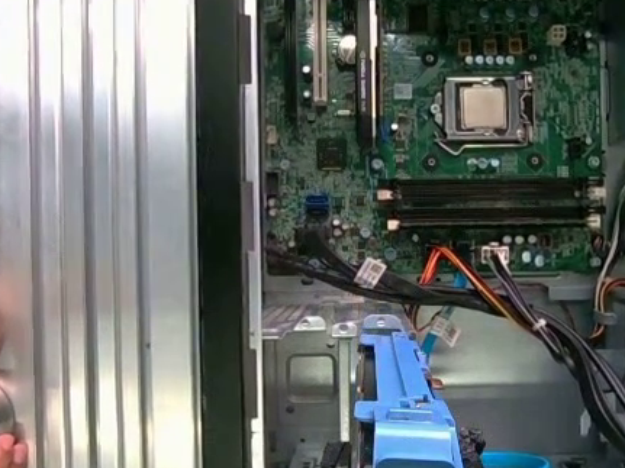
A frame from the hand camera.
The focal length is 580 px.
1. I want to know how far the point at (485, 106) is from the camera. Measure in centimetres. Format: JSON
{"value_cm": 40.0}
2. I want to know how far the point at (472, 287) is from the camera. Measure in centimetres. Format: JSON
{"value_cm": 36.2}
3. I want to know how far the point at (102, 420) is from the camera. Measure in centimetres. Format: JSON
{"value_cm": 44.6}
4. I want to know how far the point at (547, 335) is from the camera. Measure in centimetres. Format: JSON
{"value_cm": 34.3}
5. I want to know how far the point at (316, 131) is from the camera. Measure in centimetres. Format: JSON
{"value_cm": 41.4}
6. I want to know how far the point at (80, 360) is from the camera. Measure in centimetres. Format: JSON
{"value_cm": 44.7}
